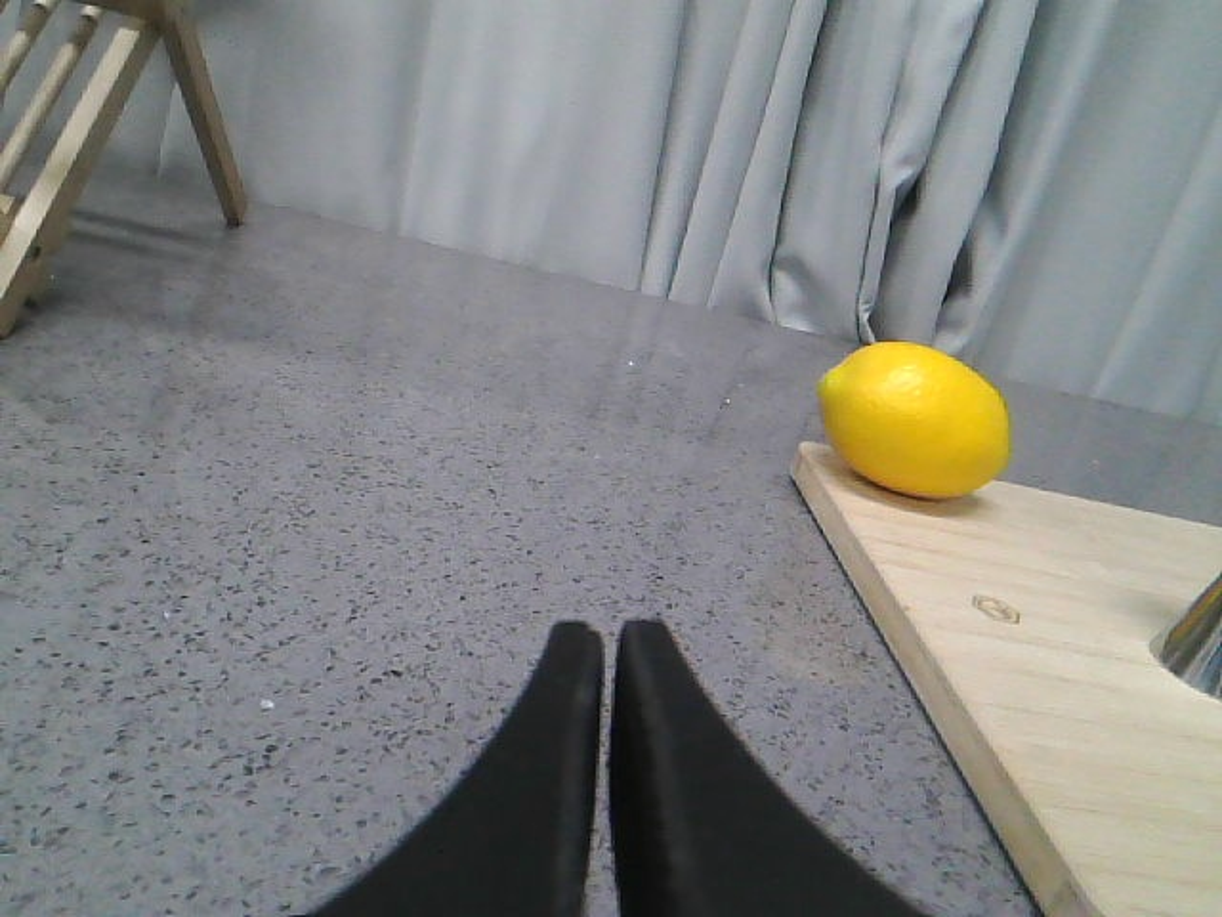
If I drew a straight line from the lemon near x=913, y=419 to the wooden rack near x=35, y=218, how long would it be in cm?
37.9
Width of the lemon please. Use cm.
7.6
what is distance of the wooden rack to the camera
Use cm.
40.3
